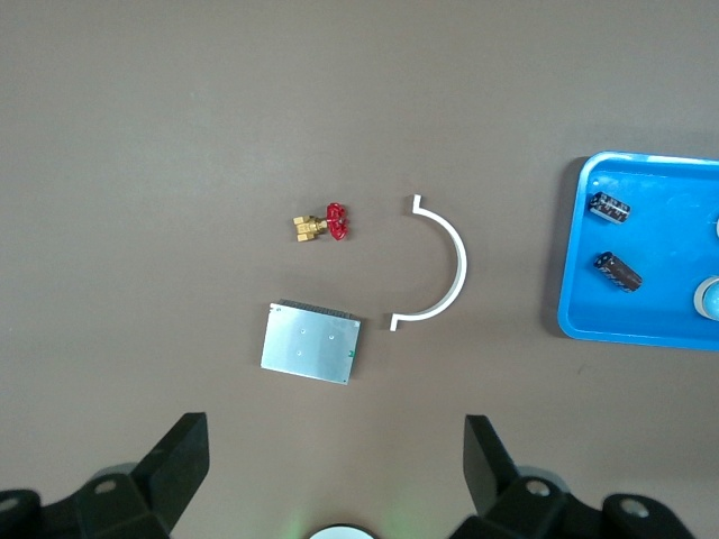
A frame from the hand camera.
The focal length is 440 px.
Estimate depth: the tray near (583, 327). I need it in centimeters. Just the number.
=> 63.4
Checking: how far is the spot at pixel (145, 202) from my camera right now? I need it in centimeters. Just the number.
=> 63.5
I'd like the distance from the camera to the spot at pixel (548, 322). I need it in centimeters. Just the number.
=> 65.1
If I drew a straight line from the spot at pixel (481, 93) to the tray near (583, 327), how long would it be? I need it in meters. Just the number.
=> 0.366
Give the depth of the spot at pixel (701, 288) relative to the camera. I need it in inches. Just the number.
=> 24.9
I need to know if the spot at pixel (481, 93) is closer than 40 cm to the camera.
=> No.
